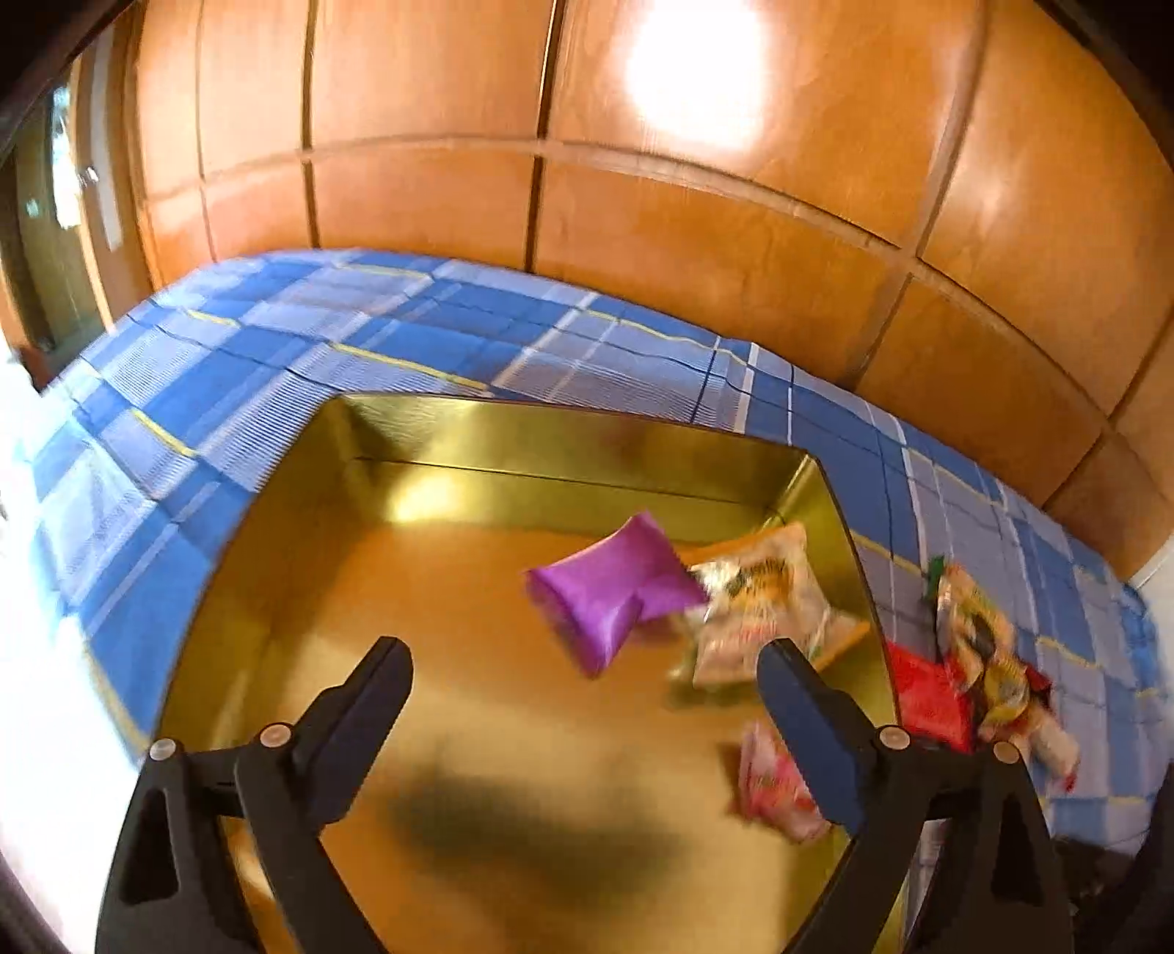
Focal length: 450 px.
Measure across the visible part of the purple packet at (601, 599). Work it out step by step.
Real size ≈ 6.7 cm
Opposite edges: (553, 629), (677, 553)
Apparent size = √((677 - 553)² + (629 - 553)²) = 145 px
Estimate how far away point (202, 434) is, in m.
0.250
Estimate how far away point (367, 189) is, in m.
0.432
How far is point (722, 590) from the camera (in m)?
0.196
